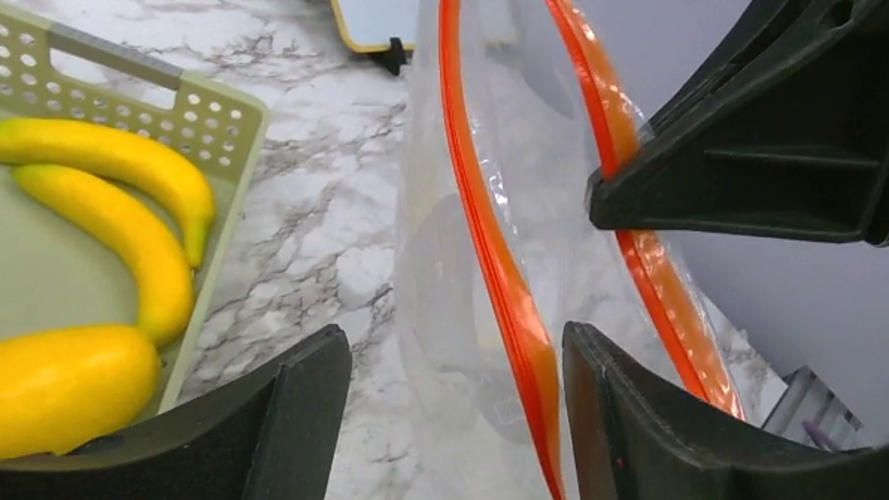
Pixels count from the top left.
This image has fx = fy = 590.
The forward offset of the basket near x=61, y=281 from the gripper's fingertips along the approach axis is 14.4 cm.
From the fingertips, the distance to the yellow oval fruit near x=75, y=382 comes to 23.9 cm.
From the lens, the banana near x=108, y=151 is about 39.4 cm away.
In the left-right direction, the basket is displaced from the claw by 25.5 cm left.
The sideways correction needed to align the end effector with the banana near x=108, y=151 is 24.6 cm left.
